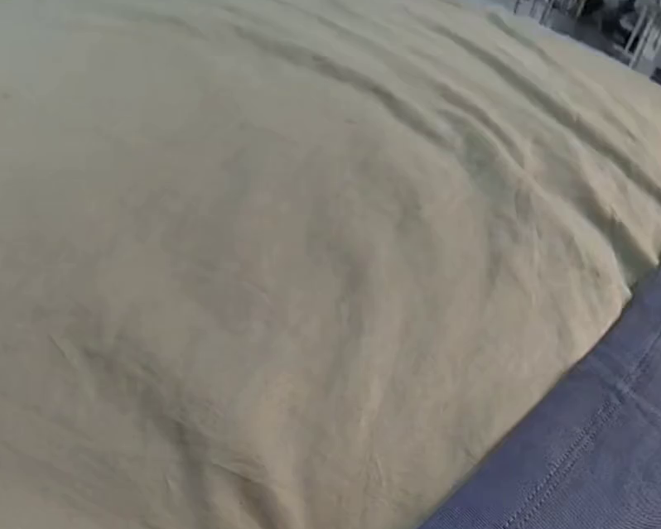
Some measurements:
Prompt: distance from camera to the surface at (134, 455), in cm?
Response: approx. 10.1 centimetres

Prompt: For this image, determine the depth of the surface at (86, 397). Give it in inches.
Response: approx. 4.3 inches

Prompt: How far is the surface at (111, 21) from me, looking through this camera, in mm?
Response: approx. 356 millimetres

